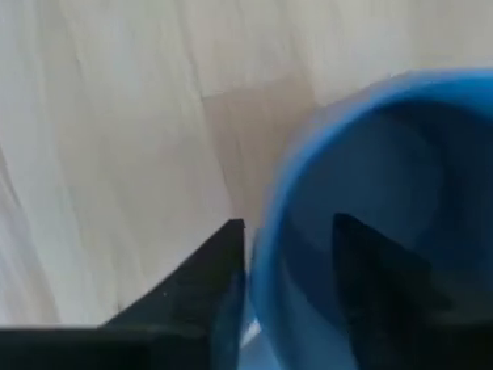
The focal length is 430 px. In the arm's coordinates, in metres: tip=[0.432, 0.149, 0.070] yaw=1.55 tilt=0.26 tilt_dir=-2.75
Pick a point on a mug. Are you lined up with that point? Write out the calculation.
Mug: pixel (454, 223)
Where the gripper would land: (284, 243)
Gap right in the picture ≈ 0.063 m
Gap up in the picture ≈ -0.008 m (as if seen from straight overhead; perspective puts the point's pixel above the landing spot)
Picture right, in the arm's axes = (cos(yaw), sin(yaw)) = (cos(1.55), sin(1.55)) = (0.021, 1.000)
Picture up, in the arm's axes = (-sin(yaw), cos(yaw)) = (-1.000, 0.021)
Move = gap right × picture right + gap up × picture up = 0.063 × (0.021, 1.000) + (-0.008) × (-1.000, 0.021) = (0.009, 0.063) m
Target = tip + move = (0.432, 0.149) + (0.009, 0.063) = (0.441, 0.212) m
Distance to move = √(0.009² + 0.063²) = 0.064 m
Lined up (within 0.02 m)? 0.064 ≥ 0.02, so no
